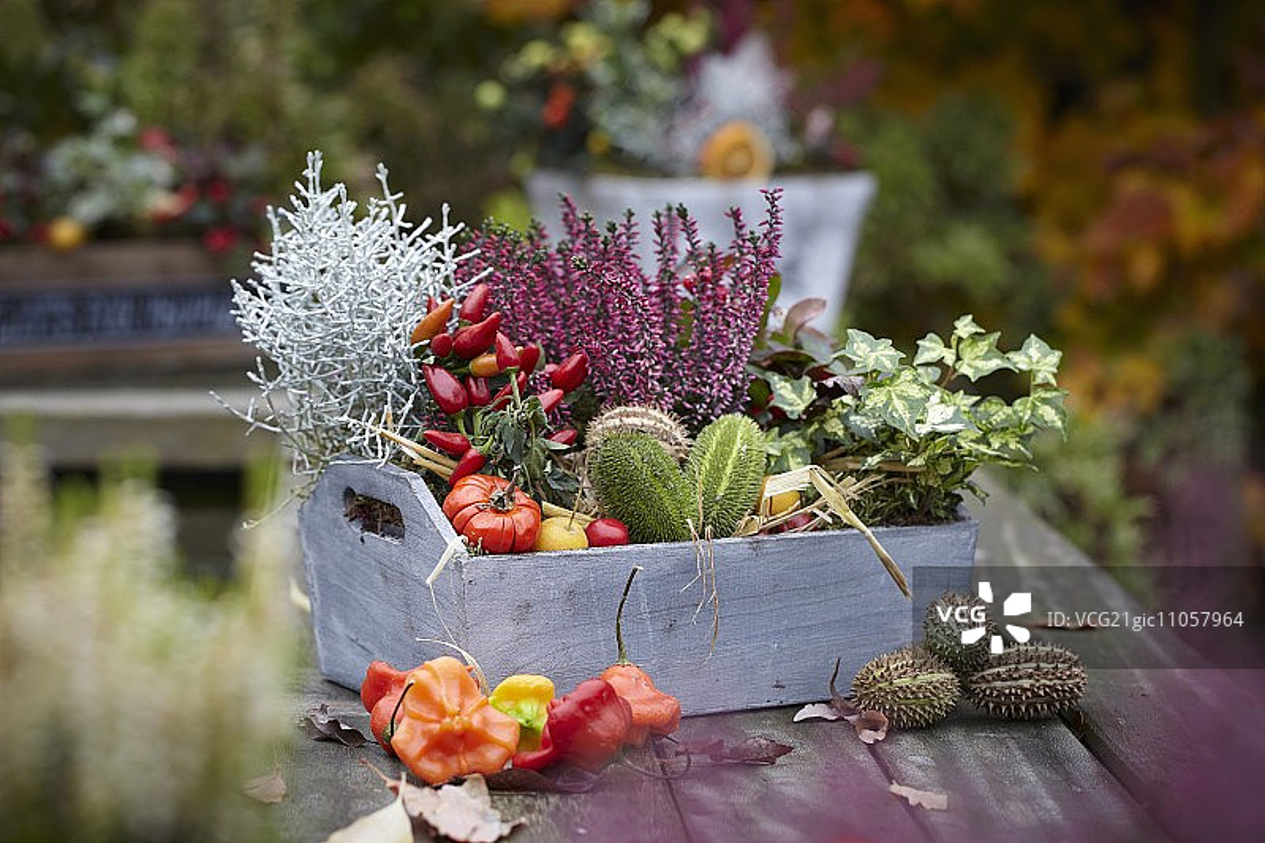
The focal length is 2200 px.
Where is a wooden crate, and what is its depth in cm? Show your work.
Pixel: (584, 595)
Endpoints: (309, 581), (968, 585)
Span in pixels = √((968 − 309)² + (585 − 581)²) = 659 px
Physical span ≈ 42.1 cm
Depth = focal length × physical span / span in pixels = 2200 × 42.1 / 659 = 140.5 cm
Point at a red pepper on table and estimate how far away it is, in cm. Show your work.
Pixel: (641, 688)
Endpoints: (628, 574), (657, 734)
Span in pixels = √((657 − 628)² + (734 − 574)²) = 163 px
Physical span ≈ 9.8 cm
Depth = focal length × physical span / span in pixels = 2200 × 9.8 / 163 = 132.3 cm
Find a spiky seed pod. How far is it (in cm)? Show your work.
Pixel: (1027, 682)
Endpoints: (963, 690), (1083, 674)
Span in pixels = √((1083 − 963)² + (690 − 674)²) = 121 px
Physical span ≈ 7.7 cm
Depth = focal length × physical span / span in pixels = 2200 × 7.7 / 121 = 140.0 cm
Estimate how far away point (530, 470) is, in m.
1.42
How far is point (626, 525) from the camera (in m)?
1.40
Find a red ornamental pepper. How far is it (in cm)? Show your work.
Pixel: (582, 728)
Endpoints: (522, 767), (622, 699)
Span in pixels = √((622 − 522)² + (767 − 699)²) = 121 px
Physical span ≈ 7.0 cm
Depth = focal length × physical span / span in pixels = 2200 × 7.0 / 121 = 127.3 cm
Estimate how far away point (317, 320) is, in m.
1.43
